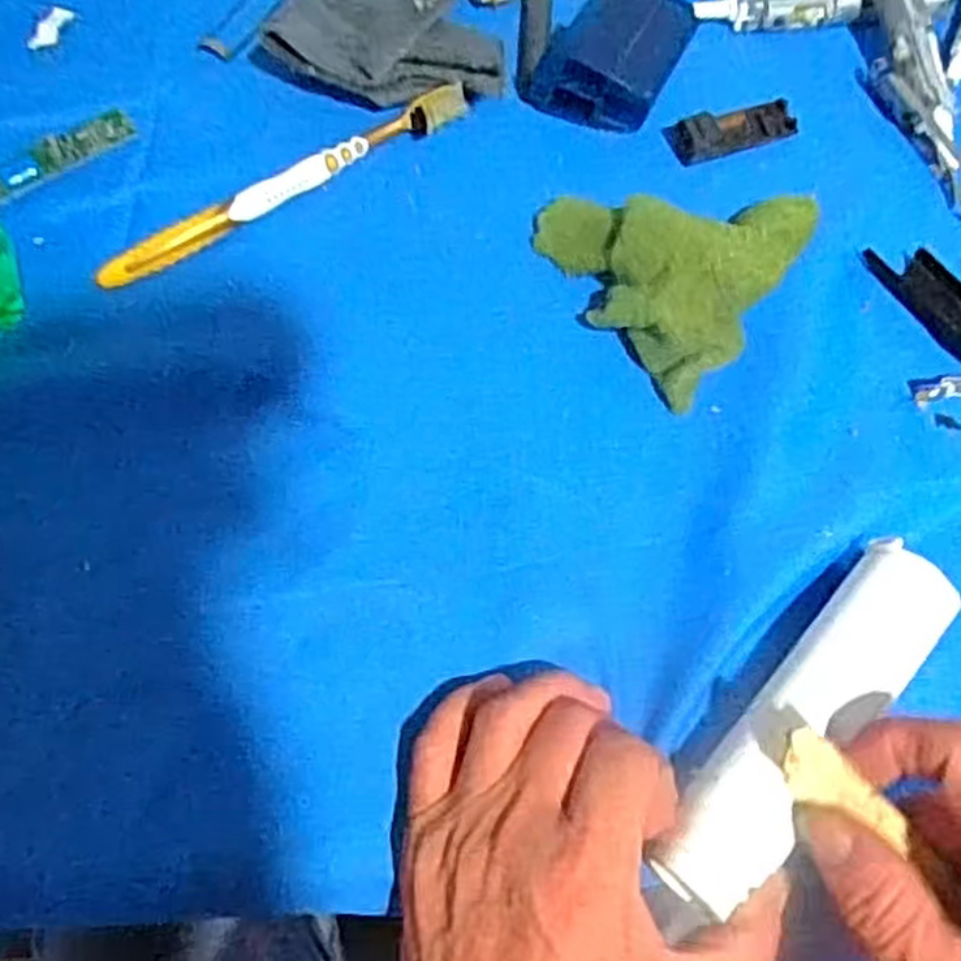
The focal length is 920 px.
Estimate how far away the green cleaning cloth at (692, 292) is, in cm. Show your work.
Opposite edges: (531, 237), (812, 237)
Actual size across the view ≈ 11.7 cm
Size in the image = 812 - 531 = 281 px
Distance = focal length · actual size / size in the image = 920 · 11.7 / 281 = 38.3 cm
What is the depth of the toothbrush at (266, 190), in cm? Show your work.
Opposite edges: (97, 286), (466, 94)
Actual size across the view ≈ 18.5 cm
Size in the image = √((466 - 97)² + (286 - 94)²) = 416 px
Distance = focal length · actual size / size in the image = 920 · 18.5 / 416 = 40.9 cm
